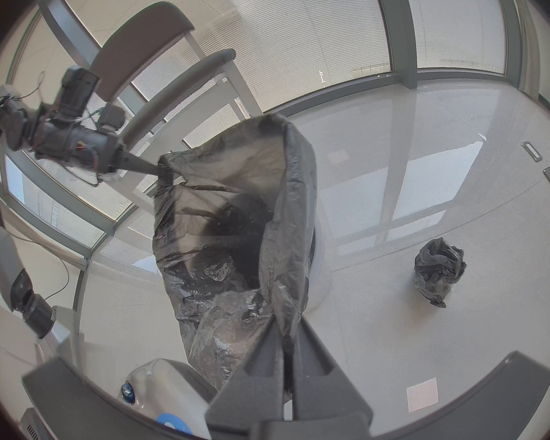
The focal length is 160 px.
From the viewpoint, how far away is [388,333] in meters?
0.253

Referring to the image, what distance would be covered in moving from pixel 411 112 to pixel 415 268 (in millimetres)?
732

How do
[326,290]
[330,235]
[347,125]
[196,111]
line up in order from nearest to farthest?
1. [196,111]
2. [326,290]
3. [330,235]
4. [347,125]

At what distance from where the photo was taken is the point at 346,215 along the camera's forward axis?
0.439 metres

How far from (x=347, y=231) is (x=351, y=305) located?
189mm

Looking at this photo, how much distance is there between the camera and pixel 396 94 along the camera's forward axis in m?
0.623

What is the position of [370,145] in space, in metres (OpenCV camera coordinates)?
(0.353, -0.284, 0.528)

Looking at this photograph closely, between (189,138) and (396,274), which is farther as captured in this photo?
(189,138)

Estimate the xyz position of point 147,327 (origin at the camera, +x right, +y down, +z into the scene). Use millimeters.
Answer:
(-603, 489, 561)

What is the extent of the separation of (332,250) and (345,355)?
0.254 m

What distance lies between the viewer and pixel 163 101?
0.215 meters

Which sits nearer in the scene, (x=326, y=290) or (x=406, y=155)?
(x=326, y=290)

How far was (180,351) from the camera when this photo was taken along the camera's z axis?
0.443 m

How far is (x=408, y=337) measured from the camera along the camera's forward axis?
22.7cm

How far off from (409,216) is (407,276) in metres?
0.161

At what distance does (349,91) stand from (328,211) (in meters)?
0.806

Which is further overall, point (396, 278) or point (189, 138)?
point (189, 138)

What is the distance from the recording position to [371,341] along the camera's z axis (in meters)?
0.260

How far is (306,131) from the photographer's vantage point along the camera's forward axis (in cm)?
73.3

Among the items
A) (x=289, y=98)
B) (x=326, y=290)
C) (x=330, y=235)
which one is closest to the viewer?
(x=326, y=290)

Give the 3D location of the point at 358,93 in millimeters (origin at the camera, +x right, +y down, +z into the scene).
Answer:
(469, -739, 749)

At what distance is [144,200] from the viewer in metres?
0.345

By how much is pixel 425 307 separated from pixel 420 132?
0.619 metres
